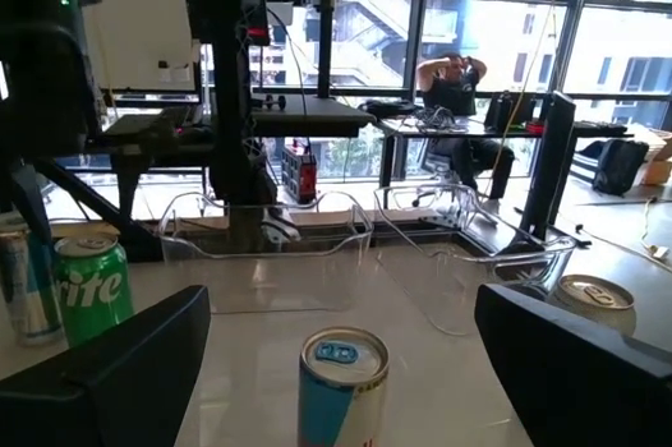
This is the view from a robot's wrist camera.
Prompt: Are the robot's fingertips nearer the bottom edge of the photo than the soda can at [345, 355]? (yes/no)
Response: No

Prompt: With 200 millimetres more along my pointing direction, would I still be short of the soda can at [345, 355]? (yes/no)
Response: No

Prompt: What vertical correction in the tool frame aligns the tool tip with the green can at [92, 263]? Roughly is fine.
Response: Down 115 millimetres

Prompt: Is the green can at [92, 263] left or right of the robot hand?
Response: Left

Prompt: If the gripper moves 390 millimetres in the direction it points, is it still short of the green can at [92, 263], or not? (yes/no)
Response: No

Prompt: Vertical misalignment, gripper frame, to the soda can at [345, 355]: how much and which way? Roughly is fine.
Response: Down 100 millimetres

